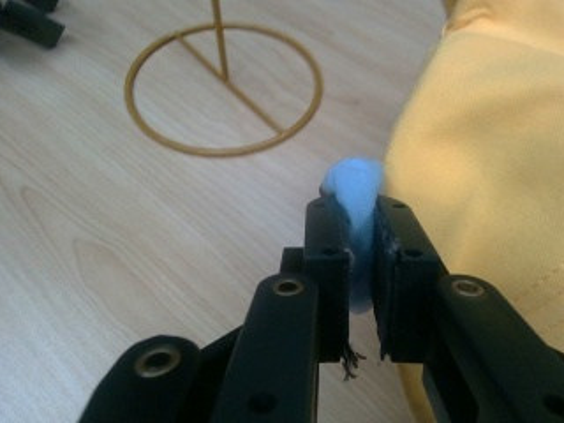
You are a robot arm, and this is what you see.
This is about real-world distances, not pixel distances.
[INFO] dist the point at x=420, y=261 to the point at x=339, y=92: 27.4cm
[INFO] estimated depth of the point at x=226, y=258: 24.5cm
[INFO] deeper object, the point at x=208, y=148 vs the point at x=2, y=353: the point at x=208, y=148
